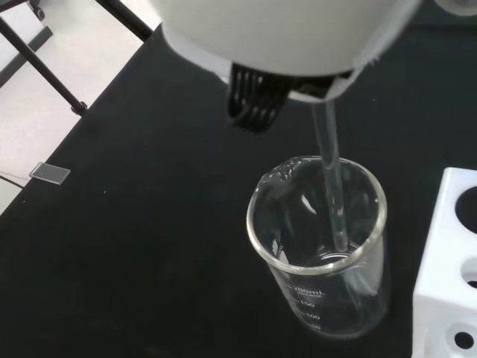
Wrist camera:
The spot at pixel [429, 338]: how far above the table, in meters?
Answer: 0.031
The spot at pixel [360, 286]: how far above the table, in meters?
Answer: 0.061
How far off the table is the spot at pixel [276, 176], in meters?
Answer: 0.092
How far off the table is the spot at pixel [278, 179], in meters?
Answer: 0.091
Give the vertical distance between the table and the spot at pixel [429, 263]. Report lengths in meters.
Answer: 0.087
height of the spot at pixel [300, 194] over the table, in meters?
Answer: 0.078
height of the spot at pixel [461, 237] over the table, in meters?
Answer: 0.087
